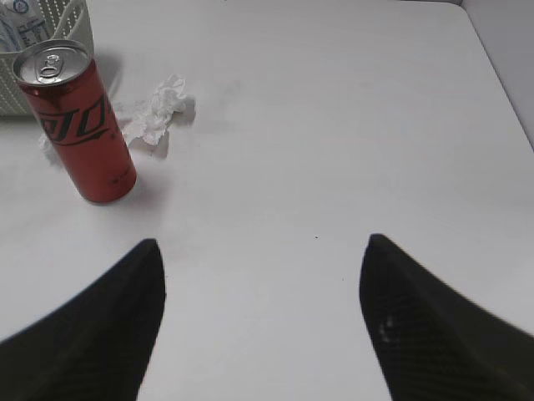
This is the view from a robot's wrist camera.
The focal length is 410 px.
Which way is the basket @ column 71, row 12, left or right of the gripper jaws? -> The answer is left.
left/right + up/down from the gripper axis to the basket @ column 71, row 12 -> You'd move 20.3 cm left and 5.9 cm up.
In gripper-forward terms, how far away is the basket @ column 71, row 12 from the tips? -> Around 39.5 cm forward.
